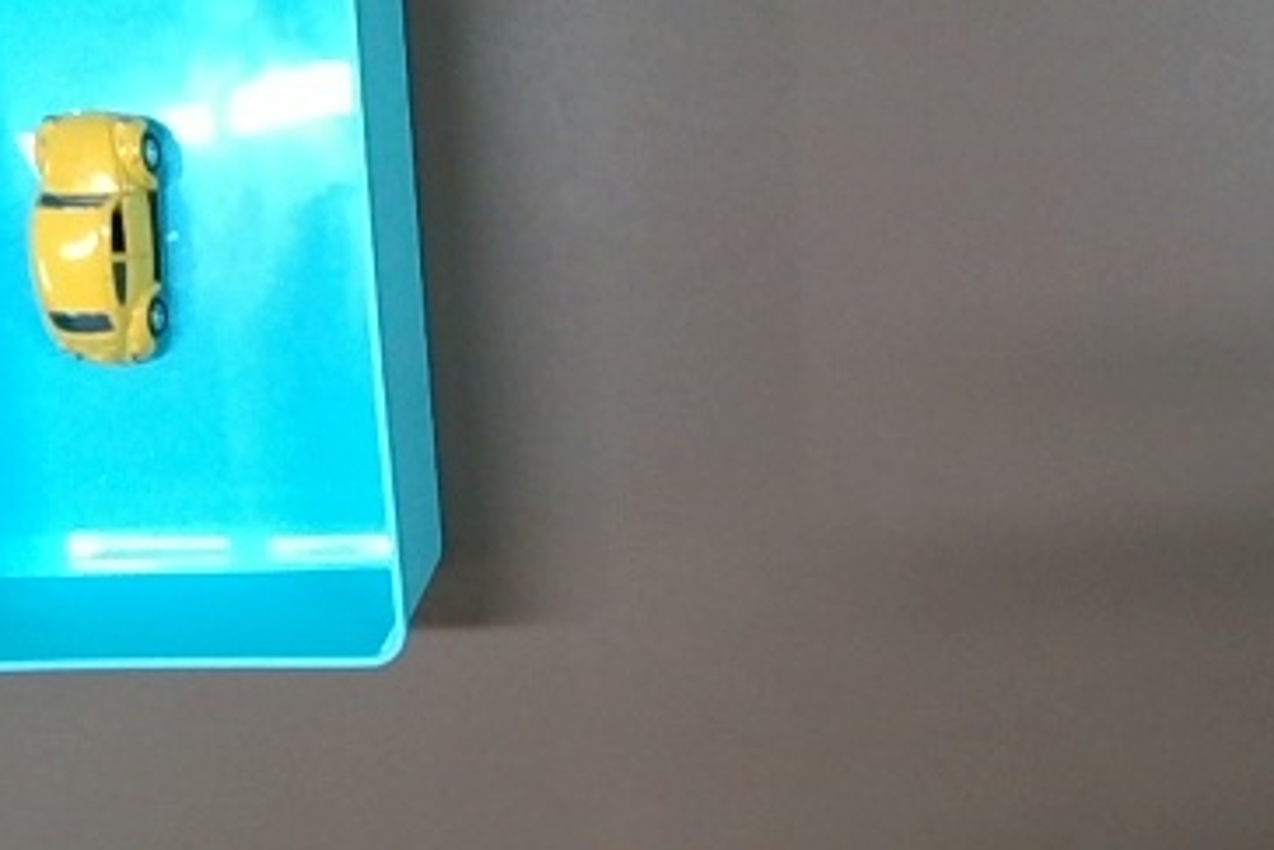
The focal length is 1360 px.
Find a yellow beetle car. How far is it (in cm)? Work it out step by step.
Pixel: (99, 229)
Opposite edges: (99, 113), (99, 362)
Apparent size = 362 − 113 = 249 px
True size ≈ 10.3 cm
Depth = focal length × true size ÷ apparent size = 1360 × 10.3 ÷ 249 = 56.3 cm
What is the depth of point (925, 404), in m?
0.582
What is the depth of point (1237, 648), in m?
0.595
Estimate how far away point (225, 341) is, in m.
0.595
